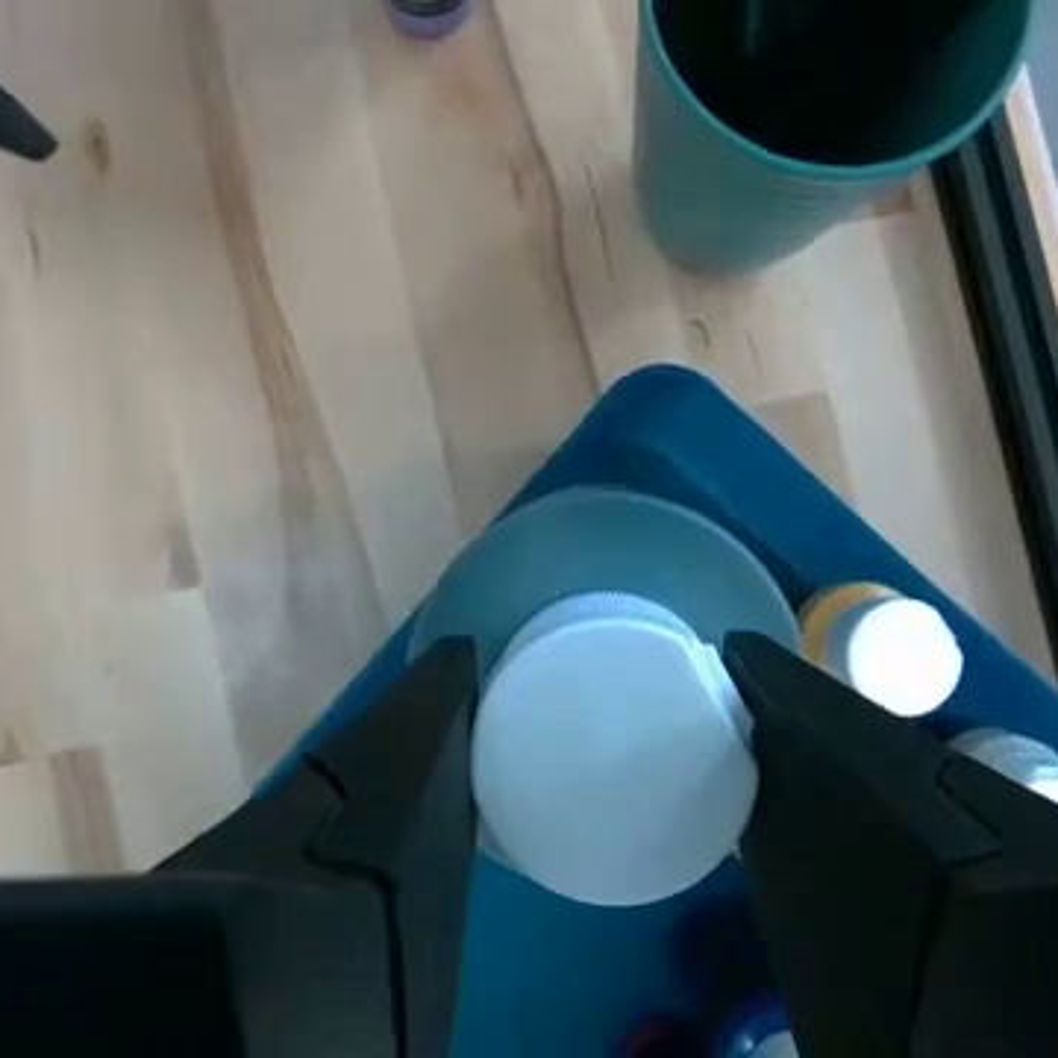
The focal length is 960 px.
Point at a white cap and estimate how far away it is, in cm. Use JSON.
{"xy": [612, 762], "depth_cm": 8.9}
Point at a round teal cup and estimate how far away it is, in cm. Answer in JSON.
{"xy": [739, 195], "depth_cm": 22.8}
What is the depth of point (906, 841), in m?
0.066
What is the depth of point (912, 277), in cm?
32.6
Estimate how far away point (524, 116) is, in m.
0.328
